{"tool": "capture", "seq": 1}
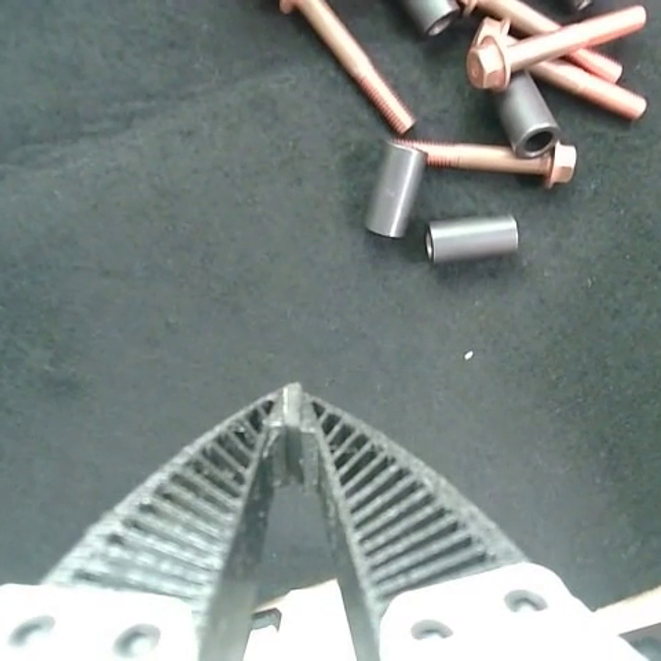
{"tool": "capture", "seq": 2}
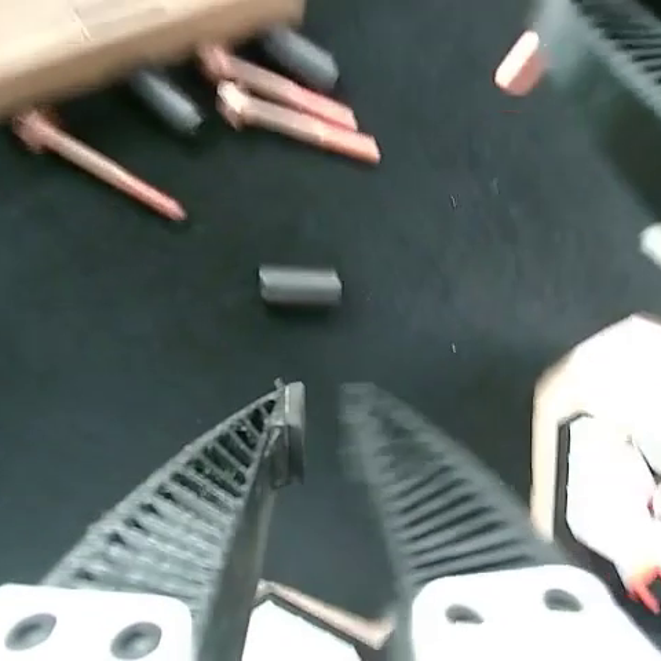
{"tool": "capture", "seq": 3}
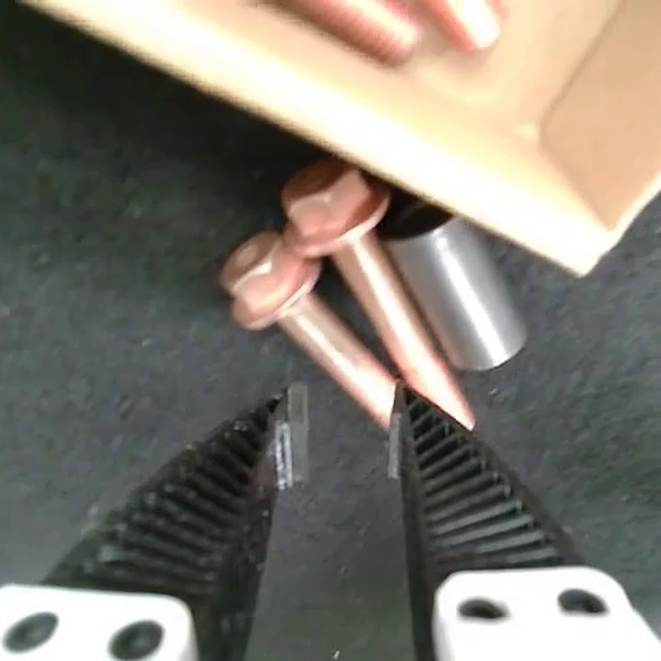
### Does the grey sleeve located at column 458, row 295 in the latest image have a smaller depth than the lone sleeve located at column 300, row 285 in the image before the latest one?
yes

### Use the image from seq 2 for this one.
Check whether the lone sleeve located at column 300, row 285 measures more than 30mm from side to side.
no

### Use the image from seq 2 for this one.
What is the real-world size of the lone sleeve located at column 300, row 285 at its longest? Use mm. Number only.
39

